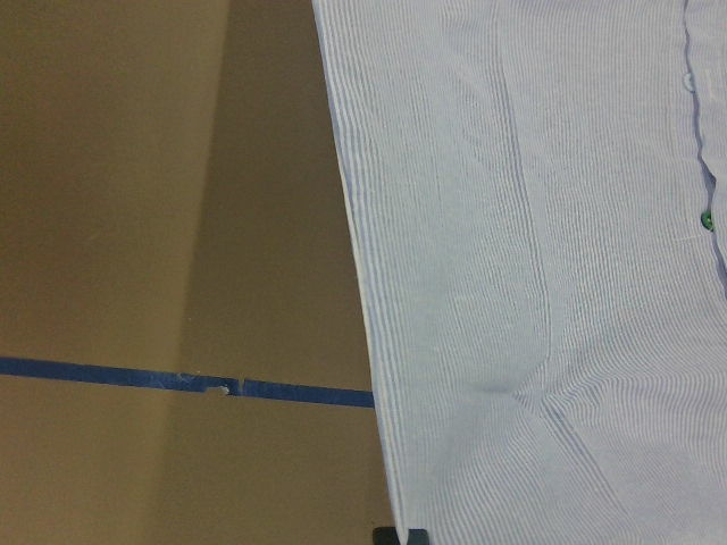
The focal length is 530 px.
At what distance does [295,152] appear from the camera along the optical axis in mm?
305

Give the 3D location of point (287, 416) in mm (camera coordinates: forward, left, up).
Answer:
(312, 45, -83)

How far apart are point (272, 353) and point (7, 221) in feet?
0.52

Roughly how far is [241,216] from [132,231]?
6.0 cm

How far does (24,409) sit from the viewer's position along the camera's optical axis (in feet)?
0.93

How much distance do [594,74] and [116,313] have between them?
31.1cm

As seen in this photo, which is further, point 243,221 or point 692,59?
point 692,59

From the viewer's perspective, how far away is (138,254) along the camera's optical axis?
0.29m

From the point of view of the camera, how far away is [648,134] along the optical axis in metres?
0.32

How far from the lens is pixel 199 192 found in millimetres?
297

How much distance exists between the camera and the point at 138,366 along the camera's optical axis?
29.5 cm

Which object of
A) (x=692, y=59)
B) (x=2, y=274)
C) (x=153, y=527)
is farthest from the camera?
(x=692, y=59)

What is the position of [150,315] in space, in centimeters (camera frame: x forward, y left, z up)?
(29.6, 12.0, -2.2)

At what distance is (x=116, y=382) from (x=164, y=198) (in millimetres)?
105

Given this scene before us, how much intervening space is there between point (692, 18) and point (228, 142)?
0.29 metres

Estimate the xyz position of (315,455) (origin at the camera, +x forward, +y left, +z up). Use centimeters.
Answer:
(31.7, 2.9, -10.8)

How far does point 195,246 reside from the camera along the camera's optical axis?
0.979 ft

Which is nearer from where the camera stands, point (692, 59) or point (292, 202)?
point (292, 202)

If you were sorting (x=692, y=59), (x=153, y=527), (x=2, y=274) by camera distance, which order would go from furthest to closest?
(x=692, y=59), (x=153, y=527), (x=2, y=274)

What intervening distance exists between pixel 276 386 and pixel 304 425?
0.097 feet

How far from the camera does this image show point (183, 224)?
296 mm

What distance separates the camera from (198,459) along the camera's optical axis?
30.4 cm

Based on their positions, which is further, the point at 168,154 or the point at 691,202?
the point at 691,202
